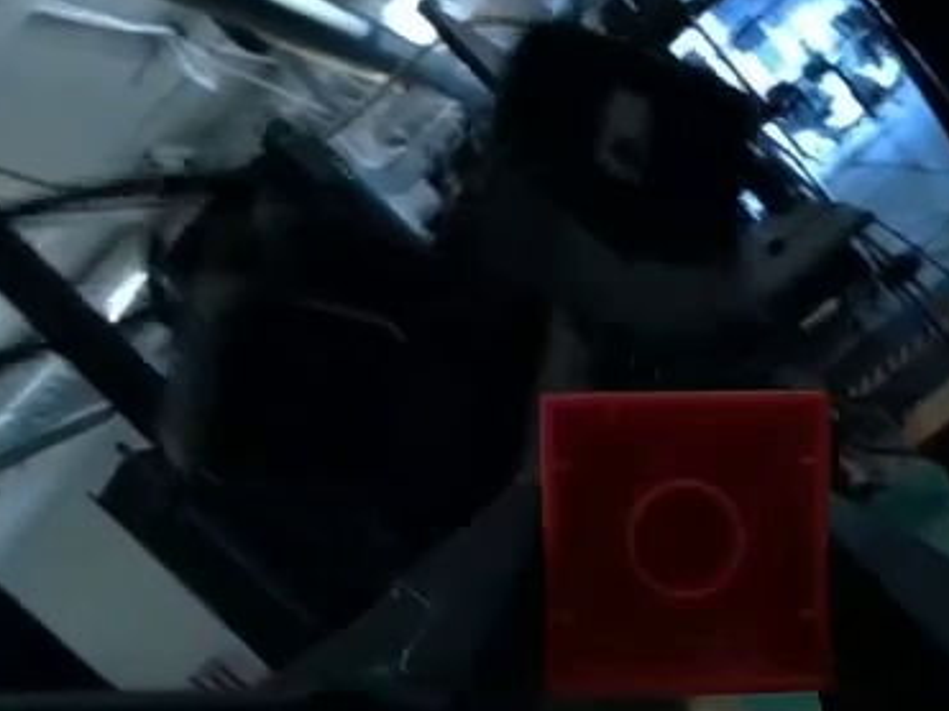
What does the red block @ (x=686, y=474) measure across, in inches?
1.2 in
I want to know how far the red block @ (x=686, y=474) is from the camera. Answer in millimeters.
88 mm
